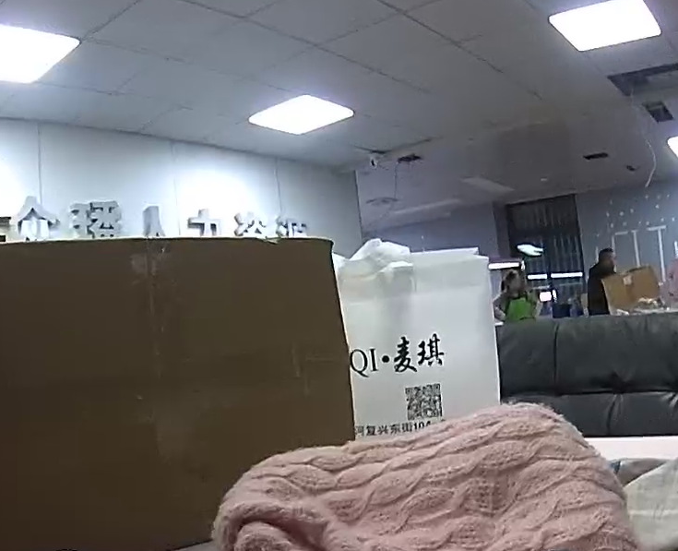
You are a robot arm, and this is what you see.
- If you measured from the camera, how much farther would pixel (309, 154) be than pixel (71, 521)? No need to be exact.
- Pixel (309, 154) is farther by 5.1 m.
- distance camera pixel (116, 225)
No need to be exact.
- Estimated at 4.3 m.
- Distance of pixel (194, 38) from the lens? No need to be exact.
- 3.4 m or so.
- How far away does pixel (220, 192) sit from the point where this was shot? No need to be exact.
- 5.0 m, roughly.
- Give the depth of pixel (200, 167) relative to the camera. No need to be exact.
- Its depth is about 4.9 m.
